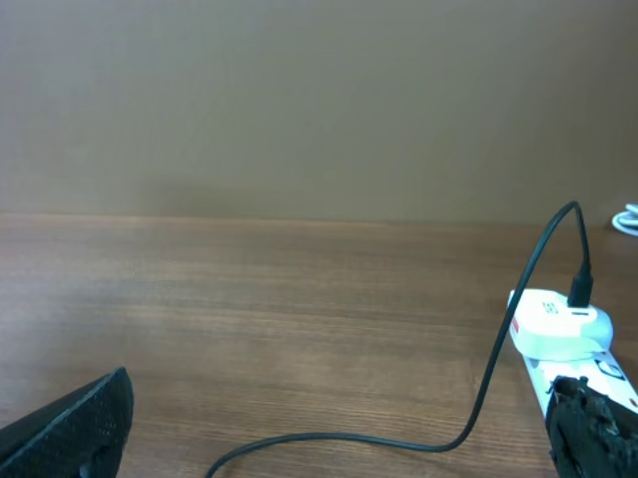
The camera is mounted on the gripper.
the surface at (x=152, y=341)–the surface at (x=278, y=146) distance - 31.9 centimetres.
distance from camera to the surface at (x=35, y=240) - 61.9 centimetres.
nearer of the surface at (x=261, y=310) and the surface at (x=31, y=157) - The surface at (x=261, y=310).
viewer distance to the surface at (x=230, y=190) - 65.2 centimetres.
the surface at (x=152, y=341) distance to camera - 40.8 centimetres.
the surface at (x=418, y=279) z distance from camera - 48.5 centimetres.
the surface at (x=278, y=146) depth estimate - 61.1 centimetres.
